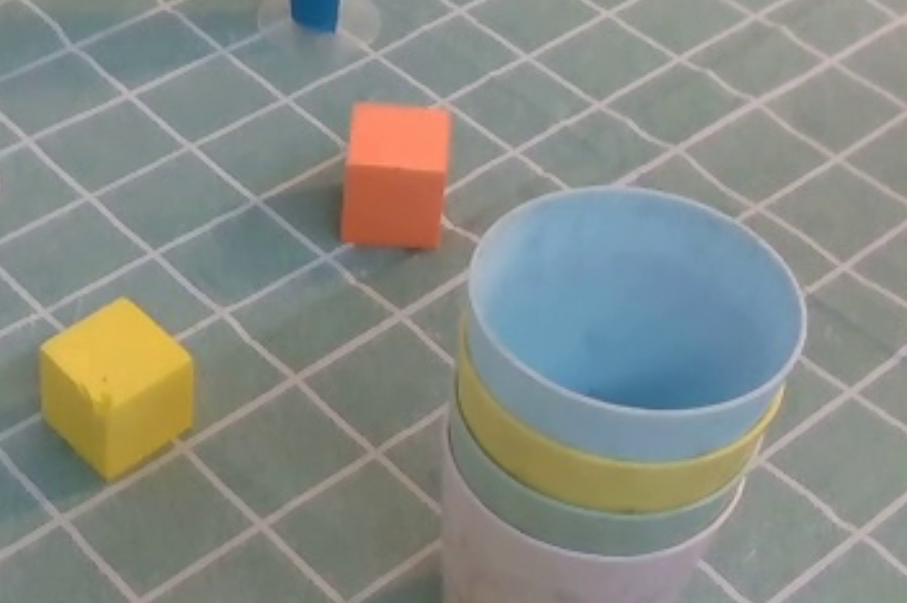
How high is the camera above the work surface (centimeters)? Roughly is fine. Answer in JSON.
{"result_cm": 38}

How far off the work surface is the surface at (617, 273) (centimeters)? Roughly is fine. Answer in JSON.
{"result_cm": 12}

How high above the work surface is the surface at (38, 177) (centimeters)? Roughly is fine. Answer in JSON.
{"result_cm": 0}

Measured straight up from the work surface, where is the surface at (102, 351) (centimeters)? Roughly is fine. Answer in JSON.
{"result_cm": 4}

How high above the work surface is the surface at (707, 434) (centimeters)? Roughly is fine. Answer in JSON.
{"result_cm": 13}

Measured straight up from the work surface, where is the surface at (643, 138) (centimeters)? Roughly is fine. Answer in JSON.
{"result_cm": 0}

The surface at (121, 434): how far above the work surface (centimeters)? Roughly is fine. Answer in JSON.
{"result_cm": 2}

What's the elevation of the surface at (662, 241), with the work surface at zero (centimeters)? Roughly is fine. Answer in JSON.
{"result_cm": 13}

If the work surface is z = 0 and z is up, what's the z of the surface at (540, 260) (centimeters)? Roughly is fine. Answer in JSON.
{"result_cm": 13}

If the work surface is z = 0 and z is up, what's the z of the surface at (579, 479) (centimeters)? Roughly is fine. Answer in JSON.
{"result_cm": 11}

